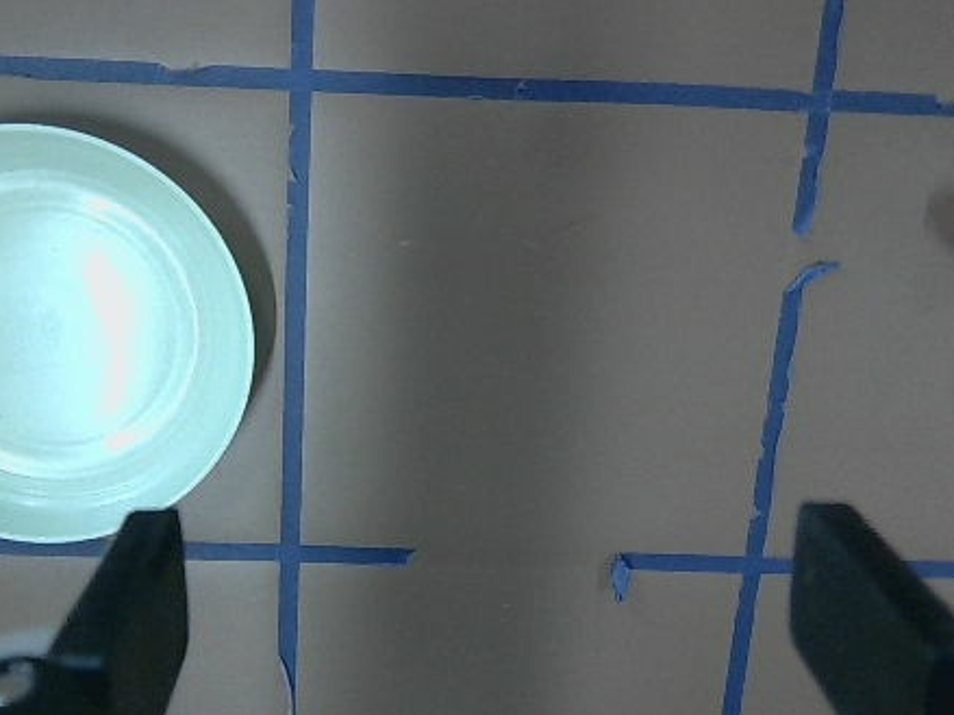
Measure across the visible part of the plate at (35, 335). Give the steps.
Real size ~ 19.8 cm
Edge pixels: (33, 124), (33, 540)
Size in the image = 540 - 124 = 416 px
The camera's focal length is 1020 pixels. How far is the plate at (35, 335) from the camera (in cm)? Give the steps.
Depth = focal length * real size / size in the image = 1020 * 19.8 / 416 = 48.5 cm
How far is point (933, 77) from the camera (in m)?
0.47
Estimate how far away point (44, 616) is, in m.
0.52
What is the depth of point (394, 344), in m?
0.49
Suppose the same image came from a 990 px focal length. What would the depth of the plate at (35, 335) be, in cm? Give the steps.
Depth = focal length * real size / size in the image = 990 * 19.8 / 416 = 47.1 cm
